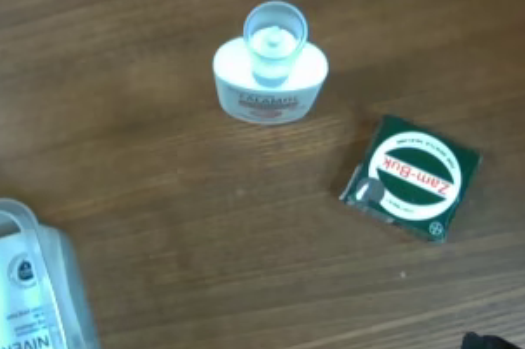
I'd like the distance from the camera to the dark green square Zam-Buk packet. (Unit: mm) 357 millimeters
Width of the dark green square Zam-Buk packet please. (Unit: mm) 63 millimeters
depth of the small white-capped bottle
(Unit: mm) 286 millimeters
